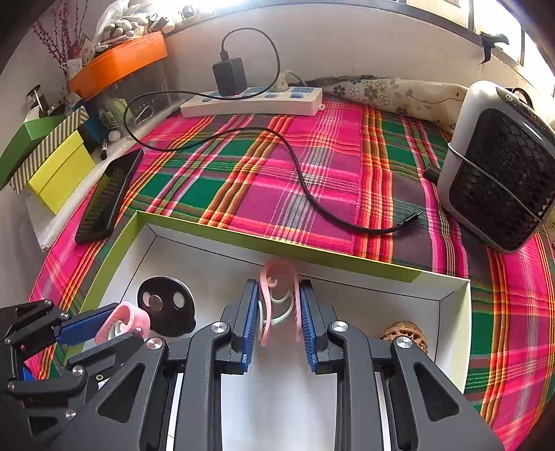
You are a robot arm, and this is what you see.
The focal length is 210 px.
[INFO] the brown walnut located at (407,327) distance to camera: 90 millimeters
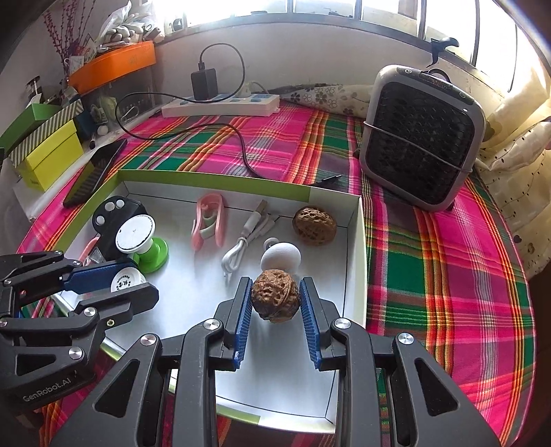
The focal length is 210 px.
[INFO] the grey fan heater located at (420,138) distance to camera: 141 millimeters
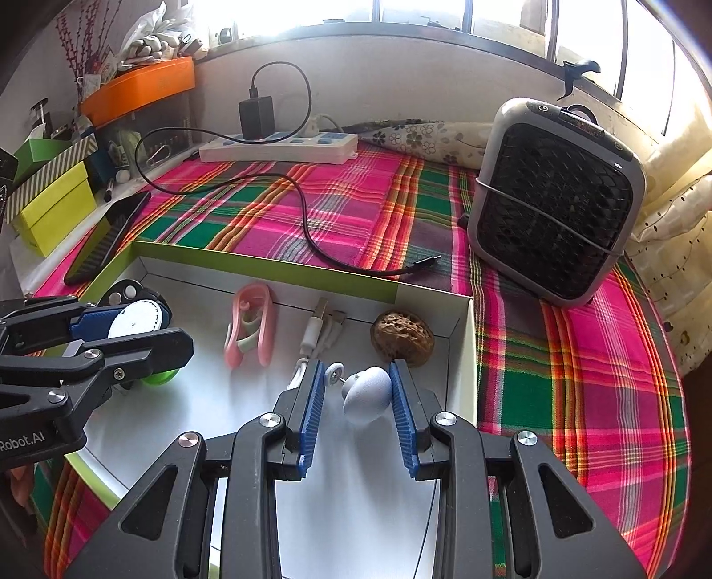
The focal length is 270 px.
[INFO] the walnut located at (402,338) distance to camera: 121 millimeters
